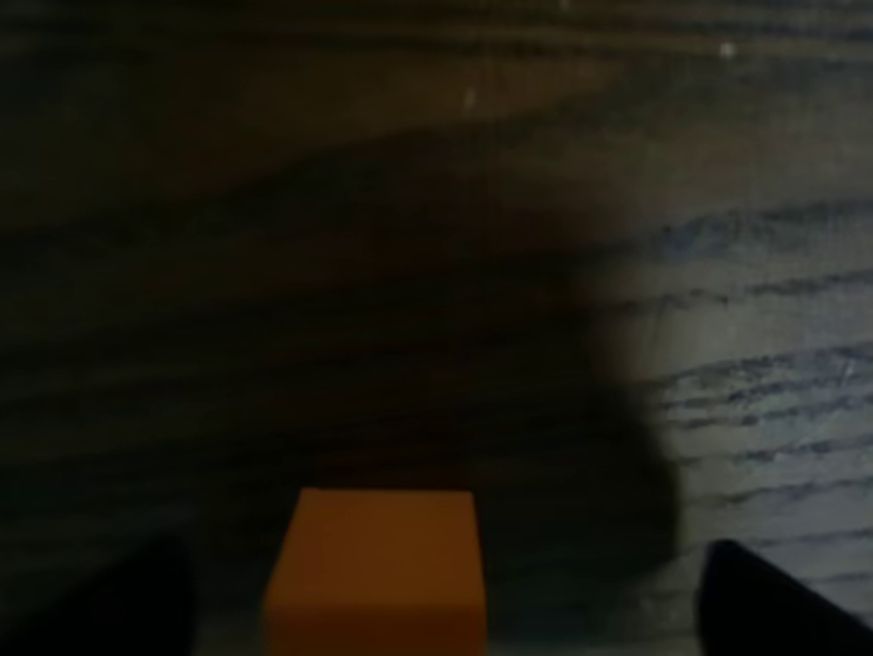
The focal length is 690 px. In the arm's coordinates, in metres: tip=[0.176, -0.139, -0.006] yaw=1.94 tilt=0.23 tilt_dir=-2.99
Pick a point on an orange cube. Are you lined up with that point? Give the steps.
Orange cube: at (374, 585)
Where the gripper would land: (442, 580)
Offset right in the picture ≈ -0.008 m
Offset up in the picture ≈ 0.012 m
Picture right, in the arm's axes = (cos(yaw), sin(yaw)) = (cos(1.94), sin(1.94)) = (-0.361, 0.933)
Picture up, in the arm's axes = (-sin(yaw), cos(yaw)) = (-0.933, -0.361)
Move = offset right × picture right + offset up × picture up = -0.008 × (-0.361, 0.933) + 0.012 × (-0.933, -0.361) = (-0.008, -0.012) m
Target = tip + move = (0.176, -0.139) + (-0.008, -0.012) = (0.168, -0.151) m
Distance to move = √((-0.008)² + (-0.012)²) = 0.014 m
Lined up (within 0.02 m)? 0.014 < 0.02, so yes
